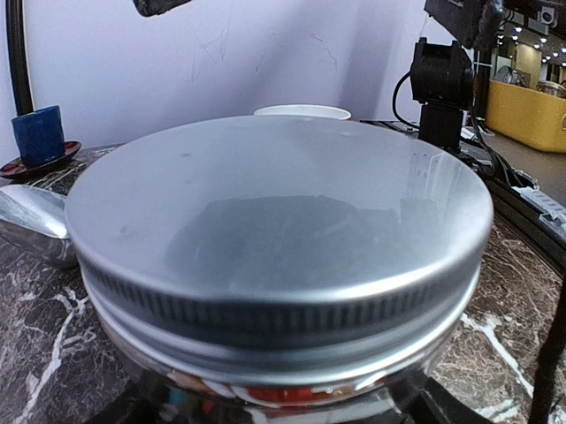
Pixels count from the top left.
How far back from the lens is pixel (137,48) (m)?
Approx. 0.478 meters.

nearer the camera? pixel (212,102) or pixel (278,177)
Pixel (278,177).

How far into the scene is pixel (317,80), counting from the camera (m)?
Approx. 0.541 meters.

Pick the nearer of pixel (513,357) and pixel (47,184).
Pixel (513,357).

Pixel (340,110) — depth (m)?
Approx. 0.358 meters.

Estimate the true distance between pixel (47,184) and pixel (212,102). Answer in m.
Approx. 0.330 meters.

